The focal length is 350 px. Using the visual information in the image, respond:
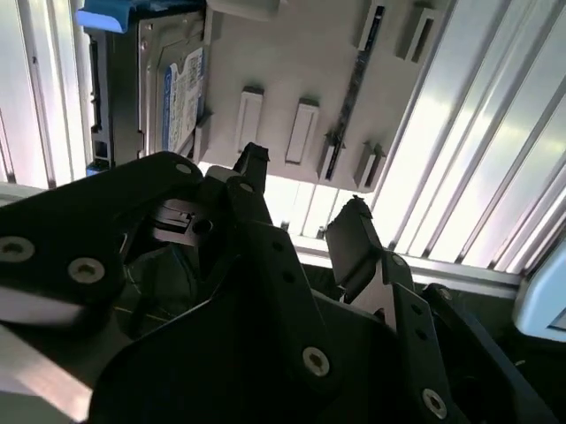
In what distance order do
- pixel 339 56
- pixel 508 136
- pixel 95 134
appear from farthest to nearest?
1. pixel 508 136
2. pixel 339 56
3. pixel 95 134

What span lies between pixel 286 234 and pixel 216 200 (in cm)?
2.6

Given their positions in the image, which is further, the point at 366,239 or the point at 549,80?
the point at 549,80

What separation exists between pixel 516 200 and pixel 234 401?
1.244ft

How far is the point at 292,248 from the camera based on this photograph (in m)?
0.089

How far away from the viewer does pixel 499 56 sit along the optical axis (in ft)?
0.918

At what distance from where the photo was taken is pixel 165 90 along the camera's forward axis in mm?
180

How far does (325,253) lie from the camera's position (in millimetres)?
391

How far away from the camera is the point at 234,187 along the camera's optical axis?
0.110 m

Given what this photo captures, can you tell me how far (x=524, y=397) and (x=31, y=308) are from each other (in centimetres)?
10.7

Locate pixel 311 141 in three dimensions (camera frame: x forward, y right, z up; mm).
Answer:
(307, 27, 60)

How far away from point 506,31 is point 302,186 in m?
0.208

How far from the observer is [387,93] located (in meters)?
0.290

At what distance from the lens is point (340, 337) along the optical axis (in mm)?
81

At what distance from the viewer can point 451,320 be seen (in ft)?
0.348

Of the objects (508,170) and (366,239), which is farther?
(508,170)

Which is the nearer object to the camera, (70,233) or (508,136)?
(70,233)

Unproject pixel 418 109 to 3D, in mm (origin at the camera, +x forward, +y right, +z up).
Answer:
(303, 119, 88)

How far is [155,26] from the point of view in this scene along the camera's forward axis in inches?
5.89

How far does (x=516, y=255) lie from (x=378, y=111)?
23.7cm

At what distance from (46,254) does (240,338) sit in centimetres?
3.9

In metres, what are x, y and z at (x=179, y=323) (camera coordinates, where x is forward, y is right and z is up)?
(0.068, -0.020, -0.022)

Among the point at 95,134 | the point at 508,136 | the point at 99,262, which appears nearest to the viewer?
the point at 99,262
